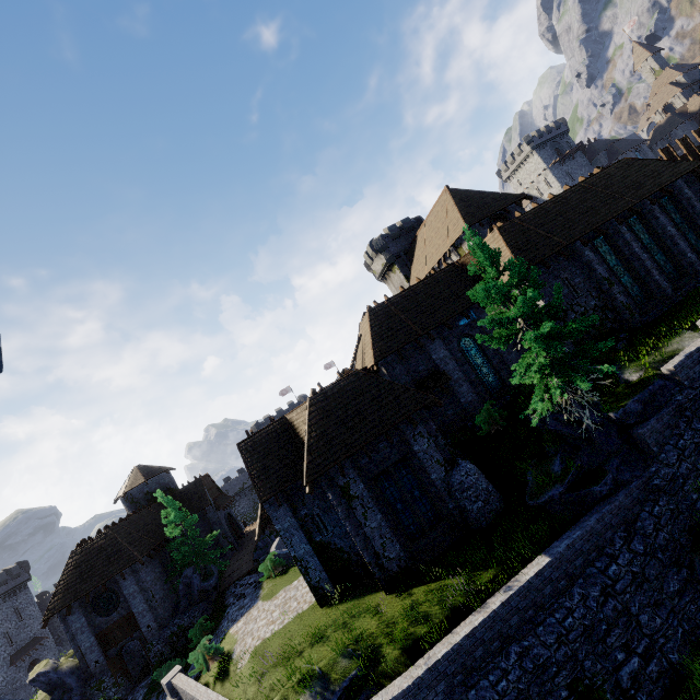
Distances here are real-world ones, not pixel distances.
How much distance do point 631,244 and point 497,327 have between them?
516 inches

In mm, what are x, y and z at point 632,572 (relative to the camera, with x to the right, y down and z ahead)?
(9334, 7348, 11555)

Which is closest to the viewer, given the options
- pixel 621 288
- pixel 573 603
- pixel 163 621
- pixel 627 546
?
pixel 573 603

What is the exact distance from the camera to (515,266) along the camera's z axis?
13852 millimetres

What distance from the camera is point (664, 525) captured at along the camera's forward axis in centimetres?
1218

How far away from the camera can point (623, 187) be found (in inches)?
870

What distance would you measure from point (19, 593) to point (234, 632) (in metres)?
57.0

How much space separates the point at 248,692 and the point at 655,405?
20817 mm

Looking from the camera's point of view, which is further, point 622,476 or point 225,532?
point 225,532

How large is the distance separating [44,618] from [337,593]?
24.2 m

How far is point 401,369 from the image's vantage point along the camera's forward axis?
20156 mm

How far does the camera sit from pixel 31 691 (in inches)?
1845

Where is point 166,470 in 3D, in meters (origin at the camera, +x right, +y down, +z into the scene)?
(-21.22, 14.00, 40.53)

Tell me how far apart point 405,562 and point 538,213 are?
21094mm

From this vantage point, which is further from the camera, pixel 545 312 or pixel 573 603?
pixel 545 312

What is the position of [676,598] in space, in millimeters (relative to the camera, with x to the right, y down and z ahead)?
(10582, 8065, 11344)

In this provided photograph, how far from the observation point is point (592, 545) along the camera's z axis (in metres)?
12.1

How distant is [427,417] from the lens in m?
16.9

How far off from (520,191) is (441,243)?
196 ft

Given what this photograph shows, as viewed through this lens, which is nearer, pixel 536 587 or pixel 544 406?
pixel 536 587

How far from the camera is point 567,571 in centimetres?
1180

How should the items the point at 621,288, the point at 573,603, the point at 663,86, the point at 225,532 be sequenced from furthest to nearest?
the point at 663,86 → the point at 225,532 → the point at 621,288 → the point at 573,603

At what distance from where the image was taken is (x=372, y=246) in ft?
152
